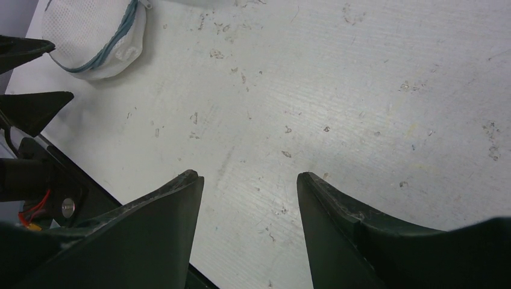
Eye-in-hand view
The horizontal offset in the image from the tool tip to the laundry bag seen at [90, 42] is 21.6 cm left.
To be level with the laundry bag seen at [90, 42], the gripper must still advance 24.8 cm.
